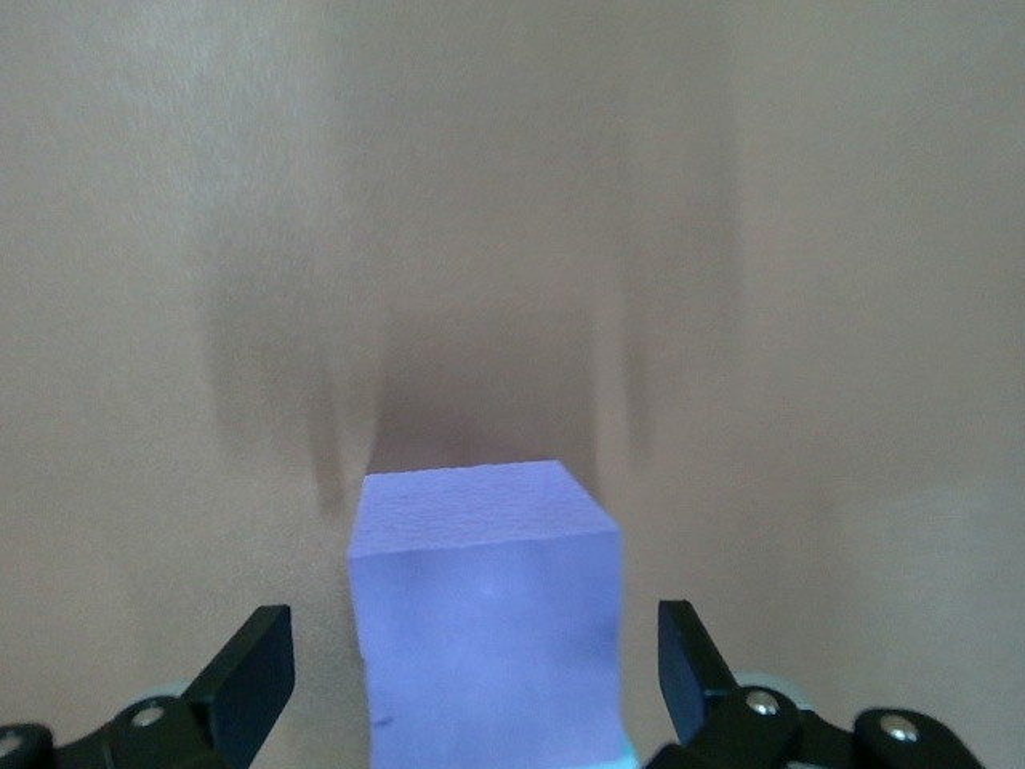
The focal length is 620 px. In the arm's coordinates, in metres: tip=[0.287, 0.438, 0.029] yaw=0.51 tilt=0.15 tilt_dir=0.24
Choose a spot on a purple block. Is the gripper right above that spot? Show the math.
Purple block: pixel (481, 619)
Spot straight below the gripper: (475, 612)
Gap right in the picture ≈ -0.001 m
Gap up in the picture ≈ 0.017 m
Picture right, in the arm's axes = (cos(yaw), sin(yaw)) = (cos(0.51), sin(0.51)) = (0.873, 0.488)
Picture up, in the arm's axes = (-sin(yaw), cos(yaw)) = (-0.488, 0.873)
Move = gap right · picture right + gap up · picture up = -0.001 · (0.873, 0.488) + 0.017 · (-0.488, 0.873) = (-0.009, 0.014) m
Target = tip + move = (0.287, 0.438) + (-0.009, 0.014) = (0.278, 0.452) m
Distance to move = √((-0.009)² + 0.014²) = 0.017 m
Lined up (within 0.02 m)? 0.017 < 0.02, so yes
